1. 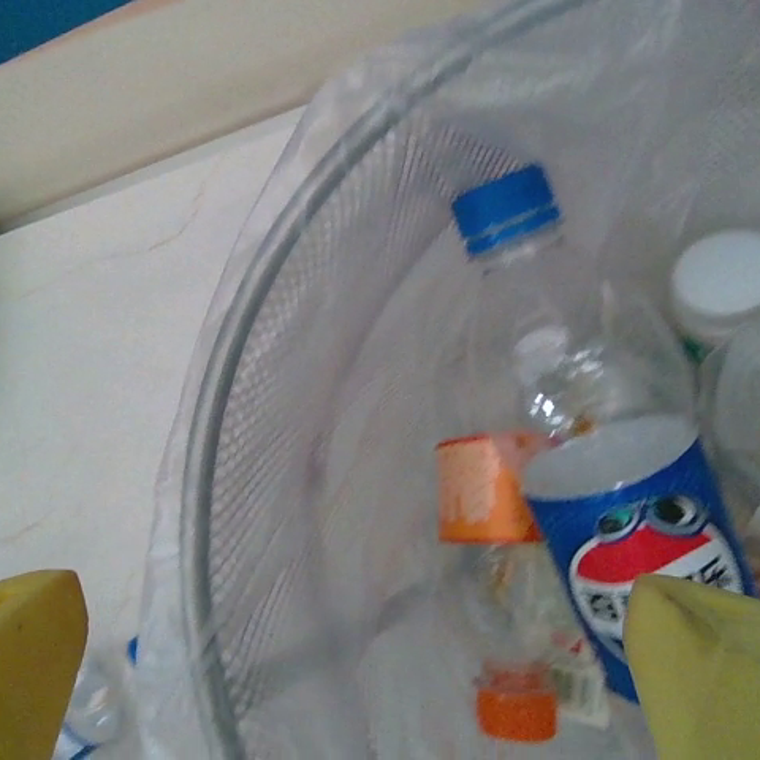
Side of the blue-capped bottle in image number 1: right.
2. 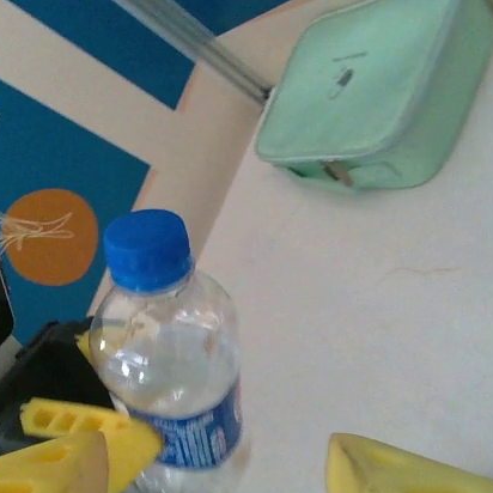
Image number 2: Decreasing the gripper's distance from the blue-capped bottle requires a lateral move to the left.
